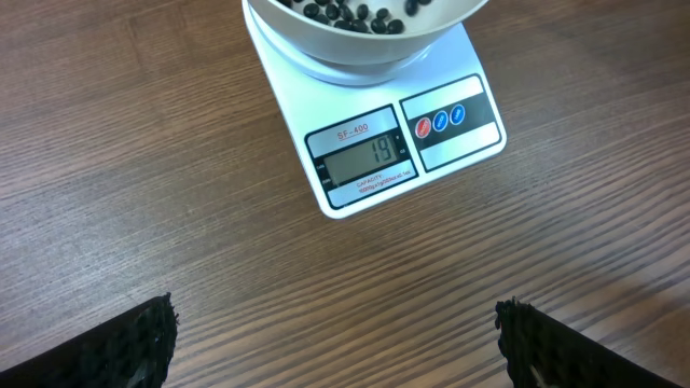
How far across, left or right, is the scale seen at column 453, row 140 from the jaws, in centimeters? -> 7.9 cm right.
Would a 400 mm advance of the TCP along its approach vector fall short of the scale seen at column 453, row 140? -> No.
